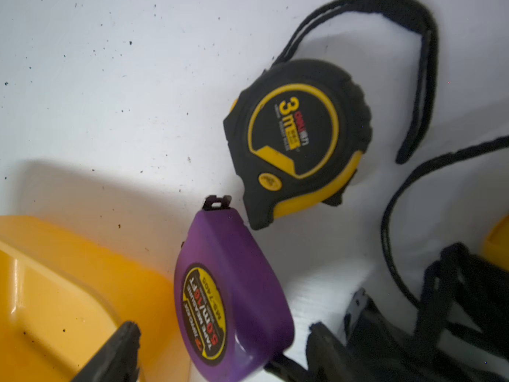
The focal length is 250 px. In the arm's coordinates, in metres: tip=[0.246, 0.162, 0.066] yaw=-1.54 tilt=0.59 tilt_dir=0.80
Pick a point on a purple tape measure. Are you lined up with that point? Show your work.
Purple tape measure: at (229, 304)
Spot straight below the gripper: (225, 327)
Offset right in the image ≈ 0.001 m
Offset up in the image ≈ 0.009 m
Image right, in the arm's axes = (cos(yaw), sin(yaw)) = (cos(-1.54), sin(-1.54)) = (0.031, -1.000)
Image up, in the arm's axes = (-sin(yaw), cos(yaw)) = (1.000, 0.031)
Move = offset right · image right + offset up · image up = 0.001 · (0.031, -1.000) + 0.009 · (1.000, 0.031) = (0.009, -0.001) m
Target = tip + move = (0.246, 0.162) + (0.009, -0.001) = (0.255, 0.161) m
Distance to move = √(0.009² + (-0.001)²) = 0.009 m
Lined up (within 0.02 m)? 0.009 < 0.02, so yes
